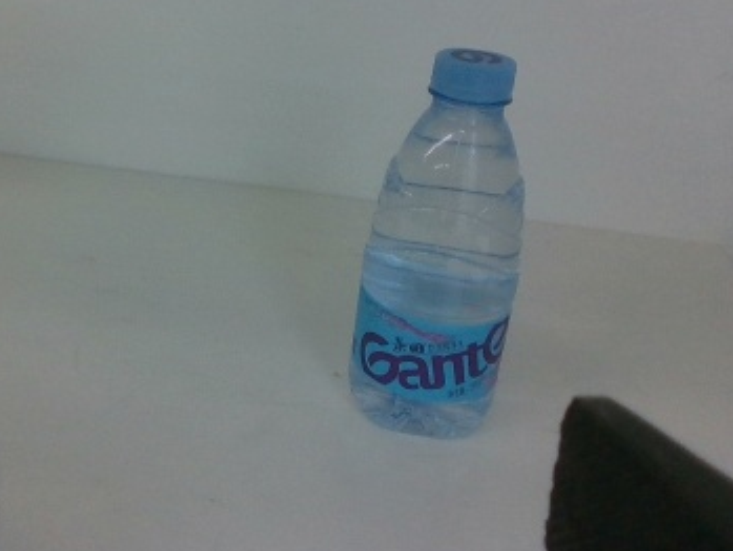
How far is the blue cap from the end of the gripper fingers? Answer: The gap is 259 mm.
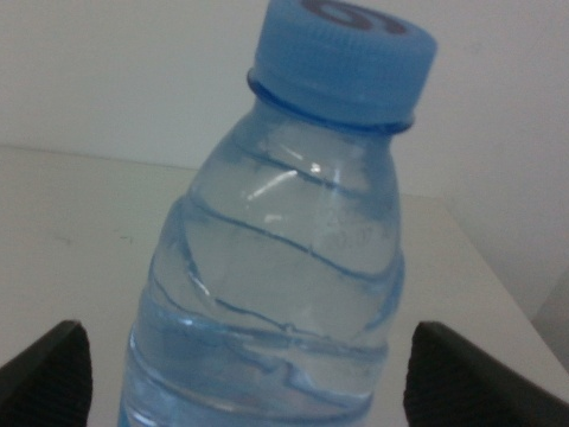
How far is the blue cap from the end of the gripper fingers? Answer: The gap is 272 mm.
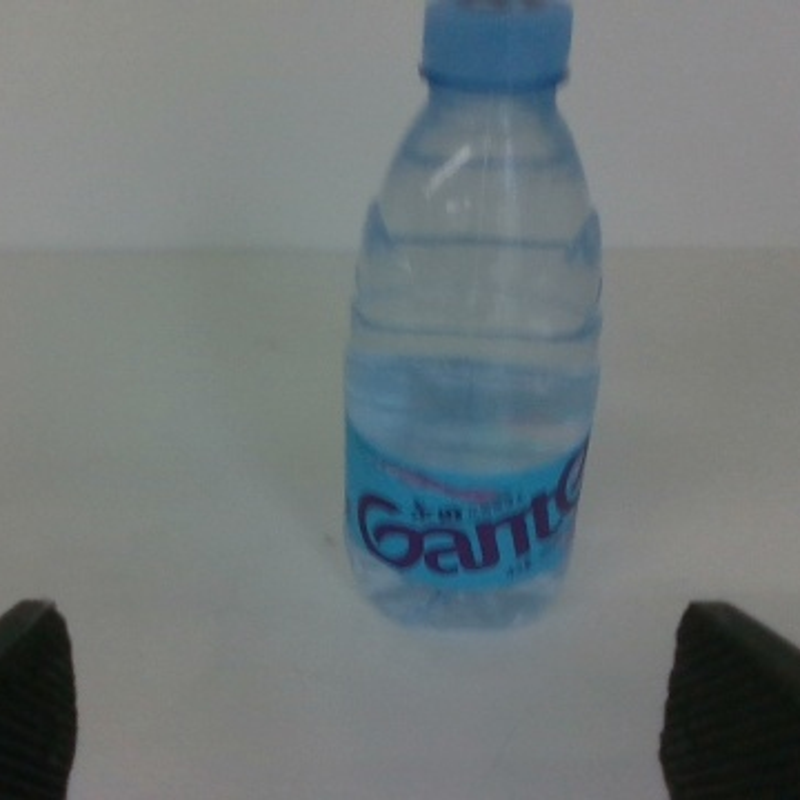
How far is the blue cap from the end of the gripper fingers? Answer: The gap is 129 mm.
